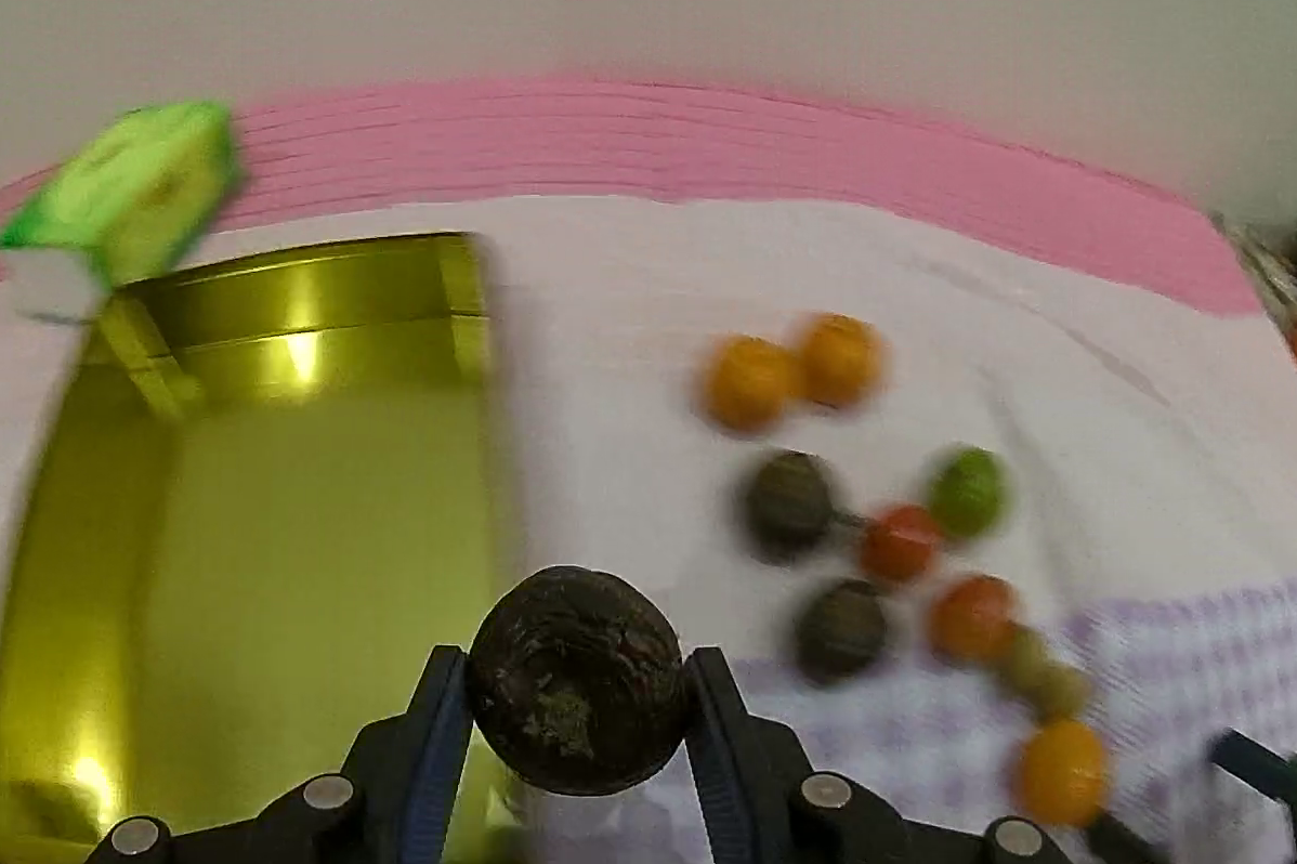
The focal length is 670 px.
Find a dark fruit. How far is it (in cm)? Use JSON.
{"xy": [579, 698], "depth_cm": 10.7}
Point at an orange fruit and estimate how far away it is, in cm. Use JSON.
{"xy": [1060, 777], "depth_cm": 16.9}
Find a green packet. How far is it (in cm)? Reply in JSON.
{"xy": [122, 210], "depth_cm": 25.0}
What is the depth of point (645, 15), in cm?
35.8
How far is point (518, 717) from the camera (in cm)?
10.9
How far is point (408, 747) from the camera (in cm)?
8.8
